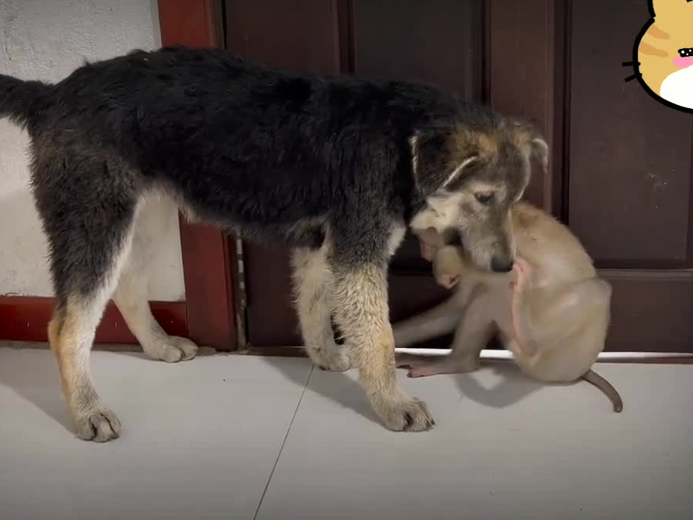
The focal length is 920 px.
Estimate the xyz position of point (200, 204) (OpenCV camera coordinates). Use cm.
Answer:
(-43, -16, 270)

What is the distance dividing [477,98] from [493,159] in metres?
0.46

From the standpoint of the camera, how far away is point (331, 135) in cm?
254

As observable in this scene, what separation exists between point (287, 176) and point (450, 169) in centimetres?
47

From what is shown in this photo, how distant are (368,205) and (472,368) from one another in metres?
0.79

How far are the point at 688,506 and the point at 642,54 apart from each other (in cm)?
133

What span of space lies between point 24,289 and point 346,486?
1.53 m

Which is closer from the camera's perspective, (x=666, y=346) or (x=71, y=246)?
(x=71, y=246)

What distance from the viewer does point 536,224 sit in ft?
9.23

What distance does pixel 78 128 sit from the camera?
2575mm

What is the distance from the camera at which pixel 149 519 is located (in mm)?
2310

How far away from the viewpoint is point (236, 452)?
2.61 m

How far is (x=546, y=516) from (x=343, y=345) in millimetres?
1055

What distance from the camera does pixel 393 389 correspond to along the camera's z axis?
2.71 meters

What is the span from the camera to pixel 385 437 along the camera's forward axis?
2.67 metres

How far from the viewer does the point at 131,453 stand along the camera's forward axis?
2610 millimetres

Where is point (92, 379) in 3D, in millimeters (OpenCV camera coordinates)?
(-840, 395, 3013)

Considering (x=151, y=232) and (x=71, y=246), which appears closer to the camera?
(x=71, y=246)

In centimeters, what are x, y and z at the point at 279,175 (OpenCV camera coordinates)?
(-19, -24, 260)

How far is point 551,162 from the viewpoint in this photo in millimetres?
2982
